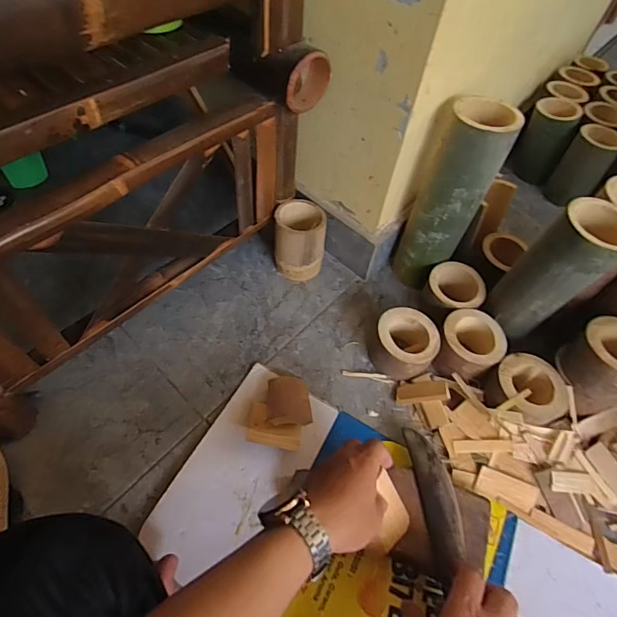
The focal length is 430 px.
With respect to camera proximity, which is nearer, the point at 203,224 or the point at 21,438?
the point at 21,438

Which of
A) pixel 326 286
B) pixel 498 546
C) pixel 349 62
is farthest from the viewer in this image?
pixel 326 286

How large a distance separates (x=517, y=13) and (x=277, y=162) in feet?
1.352

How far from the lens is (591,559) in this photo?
58.8 cm

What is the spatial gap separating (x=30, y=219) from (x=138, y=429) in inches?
13.13

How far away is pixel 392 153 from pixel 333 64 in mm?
146

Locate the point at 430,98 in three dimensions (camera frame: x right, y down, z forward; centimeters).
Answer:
(16.0, -27.9, 53.6)

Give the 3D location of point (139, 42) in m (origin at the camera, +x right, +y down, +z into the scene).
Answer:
(-0.218, -0.343, 0.497)

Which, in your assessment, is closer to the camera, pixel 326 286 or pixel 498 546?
pixel 498 546

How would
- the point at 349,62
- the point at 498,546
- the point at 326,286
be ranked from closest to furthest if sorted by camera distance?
the point at 349,62 → the point at 498,546 → the point at 326,286

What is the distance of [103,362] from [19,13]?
0.492 metres

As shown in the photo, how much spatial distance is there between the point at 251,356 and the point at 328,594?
1.020 ft

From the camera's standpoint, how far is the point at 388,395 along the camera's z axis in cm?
67.5

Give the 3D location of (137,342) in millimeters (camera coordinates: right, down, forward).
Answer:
(-274, 49, 678)

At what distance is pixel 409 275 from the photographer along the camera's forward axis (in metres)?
0.782

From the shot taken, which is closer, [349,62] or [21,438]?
[349,62]

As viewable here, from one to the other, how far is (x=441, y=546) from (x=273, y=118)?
0.578m

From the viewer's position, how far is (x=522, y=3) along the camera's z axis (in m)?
0.578

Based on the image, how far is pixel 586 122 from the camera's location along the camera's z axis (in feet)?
2.825

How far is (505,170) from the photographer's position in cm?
101.4

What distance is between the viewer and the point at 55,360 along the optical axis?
54.1cm

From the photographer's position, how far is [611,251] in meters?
0.501

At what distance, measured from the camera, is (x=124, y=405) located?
2.058 feet
